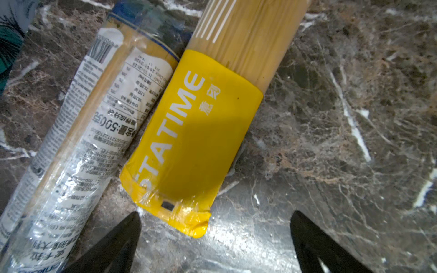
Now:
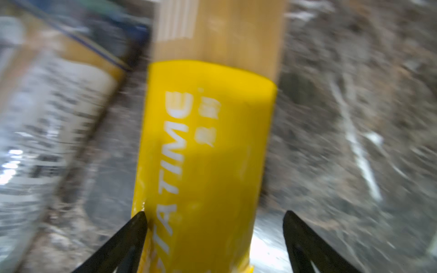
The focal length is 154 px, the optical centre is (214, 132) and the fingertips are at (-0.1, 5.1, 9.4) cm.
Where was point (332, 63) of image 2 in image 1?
[329, 57]
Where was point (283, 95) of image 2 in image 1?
[292, 81]
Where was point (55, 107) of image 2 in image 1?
[139, 85]
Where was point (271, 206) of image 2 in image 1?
[284, 165]
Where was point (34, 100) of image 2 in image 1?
[128, 80]
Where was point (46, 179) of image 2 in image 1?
[125, 137]
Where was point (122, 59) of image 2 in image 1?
[177, 54]
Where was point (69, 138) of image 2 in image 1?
[142, 108]
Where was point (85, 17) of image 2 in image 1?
[159, 27]
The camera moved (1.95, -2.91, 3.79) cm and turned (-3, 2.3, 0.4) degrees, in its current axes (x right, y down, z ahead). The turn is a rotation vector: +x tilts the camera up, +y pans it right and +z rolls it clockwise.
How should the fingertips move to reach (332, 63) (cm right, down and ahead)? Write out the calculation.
Match in image 1: (329, 57)
Lens distortion: small, but non-square pixels can throw off triangulation
Depth ≈ 10.8 cm
Right of the camera ≈ 8.4 cm
Down from the camera ≈ -4.5 cm
From the fingertips = (right, down, depth) - fingertips = (8.4, -4.5, 10.8) - (-0.1, 5.1, 9.4) = (8.5, -9.6, 1.4) cm
Would closing now pinch that exact spot? no
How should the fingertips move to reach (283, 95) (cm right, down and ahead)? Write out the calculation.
Match in image 1: (292, 81)
Lens distortion: small, but non-square pixels can throw off triangulation
Depth ≈ 10.9 cm
Right of the camera ≈ 4.9 cm
Down from the camera ≈ -2.4 cm
From the fingertips = (right, down, depth) - fingertips = (4.9, -2.4, 10.9) - (-0.1, 5.1, 9.4) = (5.0, -7.5, 1.5) cm
Would closing now pinch that exact spot? no
